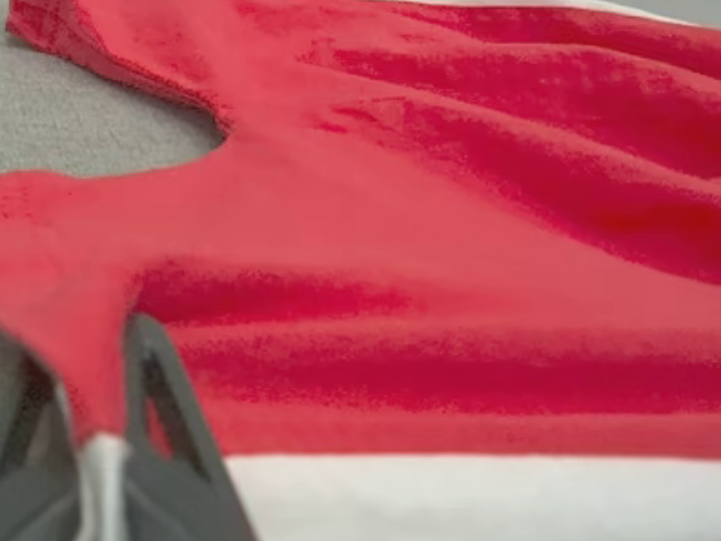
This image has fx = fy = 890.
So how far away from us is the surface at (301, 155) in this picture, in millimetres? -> around 263 mm
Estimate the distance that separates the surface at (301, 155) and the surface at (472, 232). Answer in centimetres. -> around 5.3 cm
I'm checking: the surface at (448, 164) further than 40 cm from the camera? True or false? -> false
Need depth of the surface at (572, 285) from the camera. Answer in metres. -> around 0.230 m
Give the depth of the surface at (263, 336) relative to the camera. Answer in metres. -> around 0.175 m
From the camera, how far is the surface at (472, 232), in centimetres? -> around 25.1 cm
